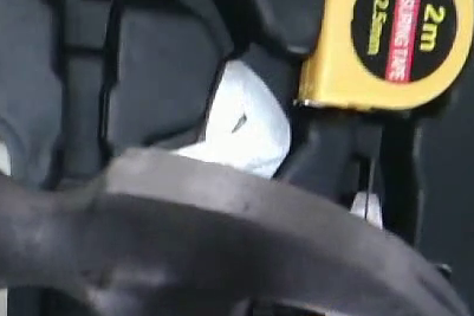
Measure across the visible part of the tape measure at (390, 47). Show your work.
Physical size ≈ 5.6 cm
Edge pixels: (317, 47), (469, 47)
Size in pixels = 469 - 317 = 152 px
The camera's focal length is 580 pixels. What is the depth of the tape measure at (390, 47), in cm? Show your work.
Depth = focal length * physical size / size in pixels = 580 * 5.6 / 152 = 21.4 cm
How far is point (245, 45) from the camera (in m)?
0.21
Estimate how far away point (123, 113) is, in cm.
20.0
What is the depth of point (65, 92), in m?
0.20
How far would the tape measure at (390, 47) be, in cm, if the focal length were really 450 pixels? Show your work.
Depth = focal length * physical size / size in pixels = 450 * 5.6 / 152 = 16.6 cm
